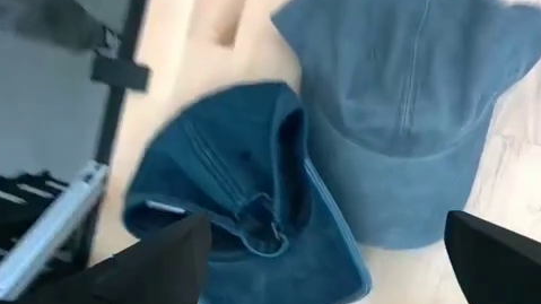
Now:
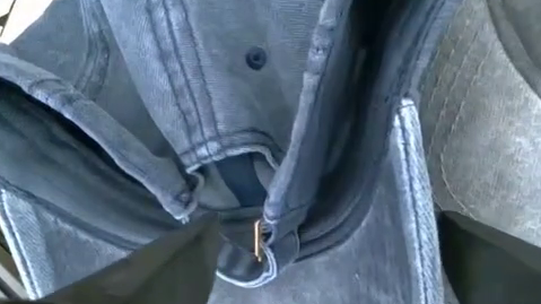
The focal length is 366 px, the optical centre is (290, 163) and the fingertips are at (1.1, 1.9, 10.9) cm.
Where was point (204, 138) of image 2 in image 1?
[238, 197]
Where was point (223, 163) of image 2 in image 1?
[248, 205]
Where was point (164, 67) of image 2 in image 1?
[211, 175]
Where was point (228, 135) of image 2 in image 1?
[248, 192]
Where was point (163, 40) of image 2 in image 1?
[206, 163]
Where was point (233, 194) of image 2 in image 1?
[256, 221]
